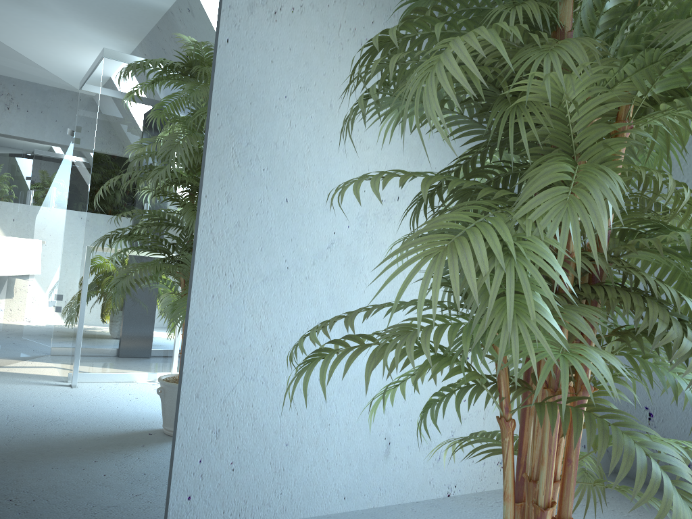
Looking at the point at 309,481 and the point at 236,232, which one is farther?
the point at 309,481

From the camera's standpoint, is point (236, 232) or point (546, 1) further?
point (236, 232)

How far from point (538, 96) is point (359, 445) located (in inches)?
62.0

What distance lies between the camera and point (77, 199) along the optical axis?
167 cm

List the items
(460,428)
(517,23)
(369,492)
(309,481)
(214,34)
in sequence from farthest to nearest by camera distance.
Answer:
(460,428) → (369,492) → (309,481) → (214,34) → (517,23)

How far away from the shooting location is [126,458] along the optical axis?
1766mm

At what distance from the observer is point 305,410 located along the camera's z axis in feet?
6.75

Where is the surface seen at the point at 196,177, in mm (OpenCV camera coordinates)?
(-459, -253, 1848)

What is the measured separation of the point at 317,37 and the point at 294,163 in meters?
0.44

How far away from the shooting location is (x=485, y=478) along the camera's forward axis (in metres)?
2.52

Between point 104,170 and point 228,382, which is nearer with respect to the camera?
point 104,170

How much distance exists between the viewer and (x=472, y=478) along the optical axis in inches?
97.9

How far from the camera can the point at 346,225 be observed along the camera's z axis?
6.95 ft

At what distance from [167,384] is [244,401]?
0.26m

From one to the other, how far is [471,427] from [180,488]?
1.20 metres

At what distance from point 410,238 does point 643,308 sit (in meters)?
0.43

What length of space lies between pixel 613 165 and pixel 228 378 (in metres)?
1.32

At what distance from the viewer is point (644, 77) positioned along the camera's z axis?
41.5 inches

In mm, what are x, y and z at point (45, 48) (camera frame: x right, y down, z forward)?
(-811, -570, 1618)

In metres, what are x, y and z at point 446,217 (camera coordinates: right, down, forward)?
(0.14, -0.06, 0.85)

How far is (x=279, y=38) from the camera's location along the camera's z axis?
1.96 m

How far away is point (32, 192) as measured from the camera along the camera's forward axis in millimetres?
1614

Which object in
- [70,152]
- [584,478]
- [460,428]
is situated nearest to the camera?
[584,478]
